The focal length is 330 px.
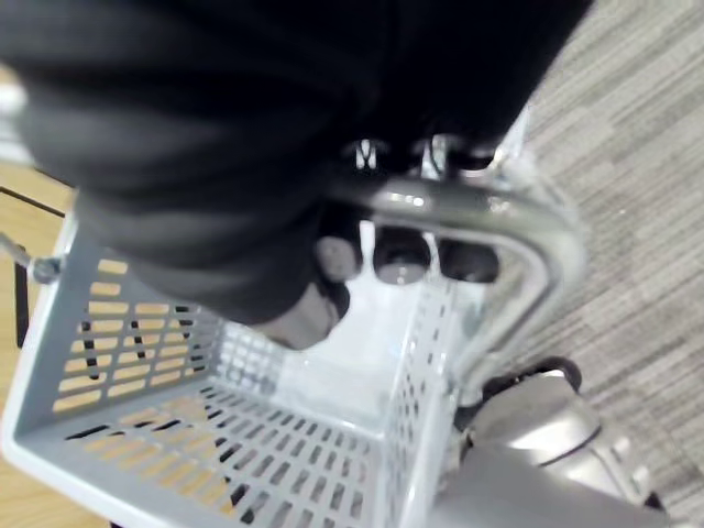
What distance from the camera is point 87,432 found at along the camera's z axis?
0.734 ft

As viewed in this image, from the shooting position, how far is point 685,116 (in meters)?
0.517

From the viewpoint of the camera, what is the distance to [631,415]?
0.510 metres

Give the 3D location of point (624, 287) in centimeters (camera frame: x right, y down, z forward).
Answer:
(44.8, 1.7, 52.7)

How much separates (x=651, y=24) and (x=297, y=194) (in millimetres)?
840

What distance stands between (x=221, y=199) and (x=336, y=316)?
5.5 cm

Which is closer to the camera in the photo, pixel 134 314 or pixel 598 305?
pixel 134 314

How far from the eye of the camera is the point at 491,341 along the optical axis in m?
0.106

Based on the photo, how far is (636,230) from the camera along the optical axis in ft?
1.732

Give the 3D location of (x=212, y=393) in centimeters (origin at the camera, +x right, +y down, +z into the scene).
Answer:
(-12.9, 11.5, 32.8)

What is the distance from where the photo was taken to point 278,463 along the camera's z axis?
0.249 meters

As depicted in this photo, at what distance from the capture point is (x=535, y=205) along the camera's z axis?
0.065 meters

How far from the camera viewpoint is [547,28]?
47 millimetres

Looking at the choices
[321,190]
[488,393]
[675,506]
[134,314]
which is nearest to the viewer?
[321,190]

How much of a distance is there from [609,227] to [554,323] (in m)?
0.181

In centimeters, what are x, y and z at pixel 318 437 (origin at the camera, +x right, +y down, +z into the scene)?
(-2.2, 14.5, 30.0)

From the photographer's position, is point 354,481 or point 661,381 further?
point 661,381

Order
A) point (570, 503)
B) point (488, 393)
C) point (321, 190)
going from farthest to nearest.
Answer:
point (488, 393) → point (570, 503) → point (321, 190)

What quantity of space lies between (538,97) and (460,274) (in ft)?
2.267

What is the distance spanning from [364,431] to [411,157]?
30.4cm

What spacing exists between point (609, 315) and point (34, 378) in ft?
2.290

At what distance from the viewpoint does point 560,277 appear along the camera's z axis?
0.072 metres

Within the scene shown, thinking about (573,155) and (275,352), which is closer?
(275,352)
